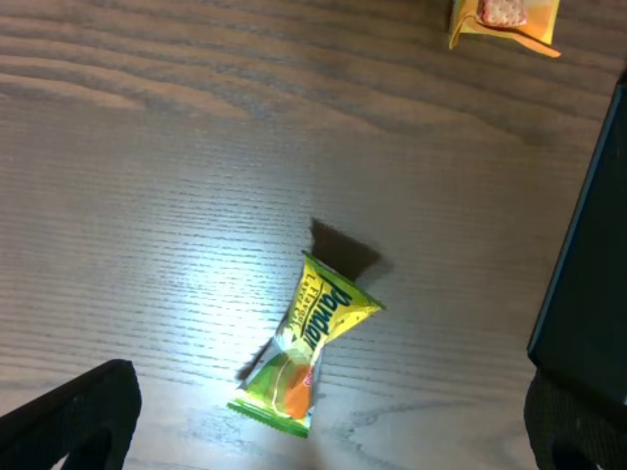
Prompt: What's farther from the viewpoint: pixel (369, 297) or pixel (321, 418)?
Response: pixel (321, 418)

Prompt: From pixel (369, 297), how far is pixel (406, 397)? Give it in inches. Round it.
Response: 4 inches

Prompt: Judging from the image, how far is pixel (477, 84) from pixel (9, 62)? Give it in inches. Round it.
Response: 10 inches

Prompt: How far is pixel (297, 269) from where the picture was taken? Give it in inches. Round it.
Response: 11 inches

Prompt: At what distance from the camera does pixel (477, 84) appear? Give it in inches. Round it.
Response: 9 inches

